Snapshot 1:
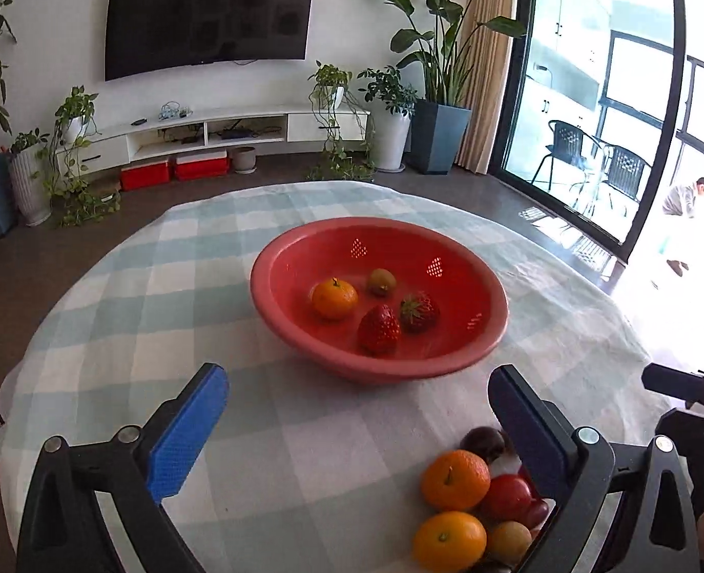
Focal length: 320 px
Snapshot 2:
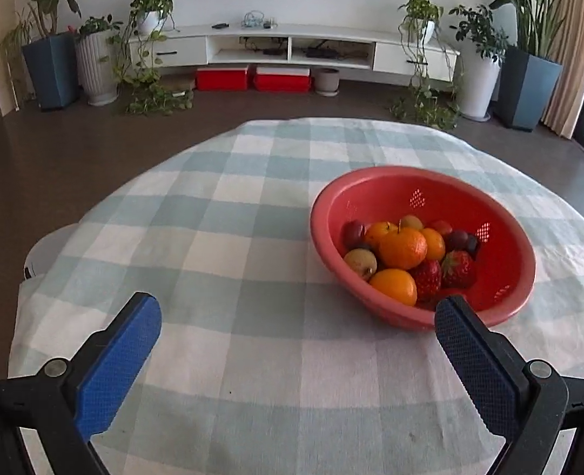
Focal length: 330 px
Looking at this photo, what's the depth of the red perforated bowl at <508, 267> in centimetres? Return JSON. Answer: {"result_cm": 25}
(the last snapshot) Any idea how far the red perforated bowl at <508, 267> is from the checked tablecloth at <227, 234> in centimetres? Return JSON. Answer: {"result_cm": 26}
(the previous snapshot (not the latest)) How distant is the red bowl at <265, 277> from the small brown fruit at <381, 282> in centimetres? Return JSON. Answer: {"result_cm": 11}
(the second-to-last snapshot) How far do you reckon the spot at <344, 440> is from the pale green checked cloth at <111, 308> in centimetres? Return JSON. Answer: {"result_cm": 25}
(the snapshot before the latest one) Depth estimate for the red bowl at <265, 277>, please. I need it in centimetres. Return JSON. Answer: {"result_cm": 23}
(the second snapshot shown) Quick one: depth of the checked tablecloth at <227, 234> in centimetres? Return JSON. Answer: {"result_cm": 32}
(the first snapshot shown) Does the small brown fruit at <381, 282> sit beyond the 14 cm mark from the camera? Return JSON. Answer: {"result": true}
